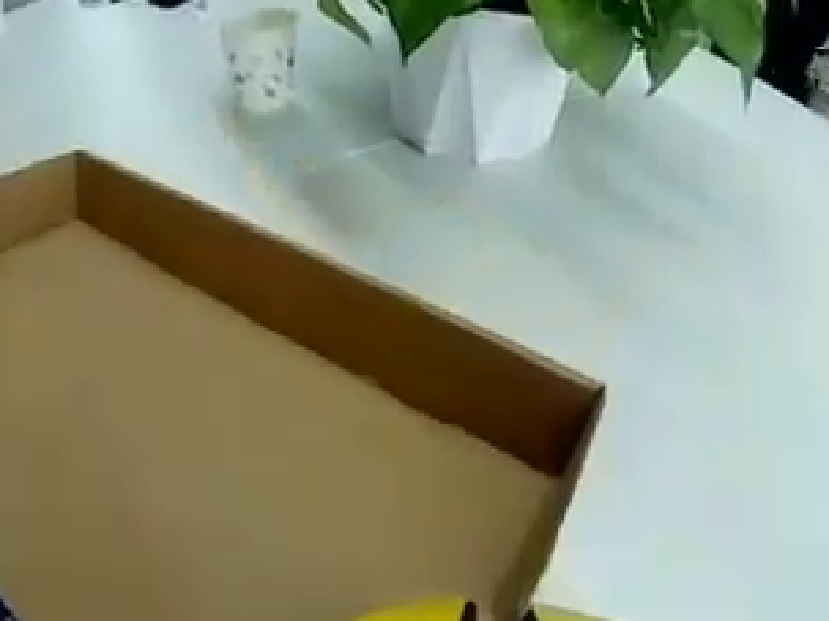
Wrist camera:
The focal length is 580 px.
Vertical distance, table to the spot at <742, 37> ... 152 millimeters.
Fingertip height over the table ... 98 millimeters.
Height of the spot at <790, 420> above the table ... 0 millimeters.
